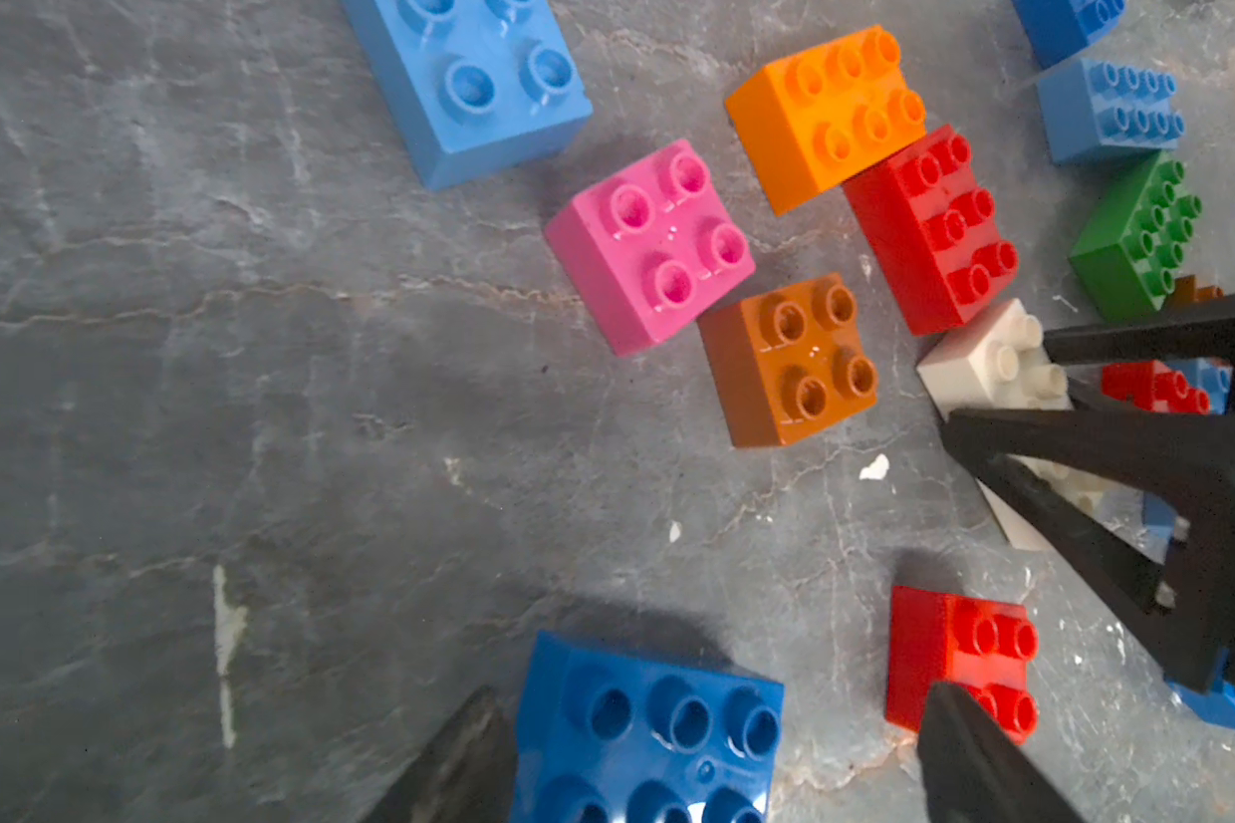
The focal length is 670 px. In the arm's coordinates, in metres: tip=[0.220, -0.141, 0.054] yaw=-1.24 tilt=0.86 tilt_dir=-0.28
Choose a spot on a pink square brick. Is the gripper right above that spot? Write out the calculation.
Pink square brick: pixel (650, 245)
Going straight down, the gripper lands at: (629, 665)
Gap right in the image ~ 0.004 m
Gap up in the image ~ 0.073 m
Image right, in the arm's axes = (cos(yaw), sin(yaw)) = (cos(-1.24), sin(-1.24)) = (0.325, -0.946)
Image up, in the arm's axes = (-sin(yaw), cos(yaw)) = (0.946, 0.325)
Move = gap right * image right + gap up * image up = 0.004 * (0.325, -0.946) + 0.073 * (0.946, 0.325) = (0.070, 0.020) m
Goal = tip + move = (0.220, -0.141) + (0.070, 0.020) = (0.290, -0.121) m
Length of the move = sqrt(0.070**2 + 0.020**2) = 0.073 m
Lined up (within 0.02 m)? 0.073 >= 0.02, so no
